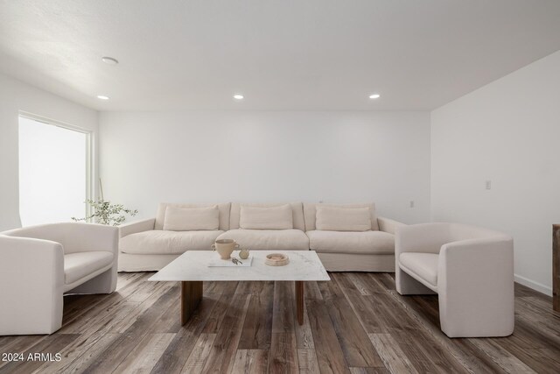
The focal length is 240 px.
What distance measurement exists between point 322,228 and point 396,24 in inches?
98.6

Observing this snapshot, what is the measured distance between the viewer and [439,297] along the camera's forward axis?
5.86 ft

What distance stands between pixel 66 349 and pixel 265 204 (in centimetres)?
262

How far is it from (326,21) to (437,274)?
2079 mm

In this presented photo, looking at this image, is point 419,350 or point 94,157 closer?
point 419,350

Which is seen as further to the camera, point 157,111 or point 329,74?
point 157,111

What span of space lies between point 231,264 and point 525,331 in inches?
90.0

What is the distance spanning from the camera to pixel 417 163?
13.4 feet

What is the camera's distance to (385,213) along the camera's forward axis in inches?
160

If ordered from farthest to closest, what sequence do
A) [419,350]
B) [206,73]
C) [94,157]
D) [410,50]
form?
[94,157] > [206,73] > [410,50] > [419,350]

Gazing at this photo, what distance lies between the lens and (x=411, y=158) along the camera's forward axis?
4.07 metres

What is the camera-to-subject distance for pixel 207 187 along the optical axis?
4.06 metres

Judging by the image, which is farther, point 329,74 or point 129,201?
point 129,201

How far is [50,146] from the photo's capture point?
3.40 m

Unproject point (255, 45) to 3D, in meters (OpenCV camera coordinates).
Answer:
(-0.21, -1.24, 2.12)

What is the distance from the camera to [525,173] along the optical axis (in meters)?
2.61

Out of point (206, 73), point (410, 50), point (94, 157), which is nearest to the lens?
point (410, 50)

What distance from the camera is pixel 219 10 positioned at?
170 cm

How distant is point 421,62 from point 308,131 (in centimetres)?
192

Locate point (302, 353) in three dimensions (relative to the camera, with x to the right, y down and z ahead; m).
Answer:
(0.14, 1.07, 1.56)

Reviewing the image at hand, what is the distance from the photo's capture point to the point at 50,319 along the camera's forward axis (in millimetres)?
1750

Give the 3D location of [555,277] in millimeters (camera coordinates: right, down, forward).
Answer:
(2334, 764, 2059)

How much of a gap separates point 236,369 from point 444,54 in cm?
306
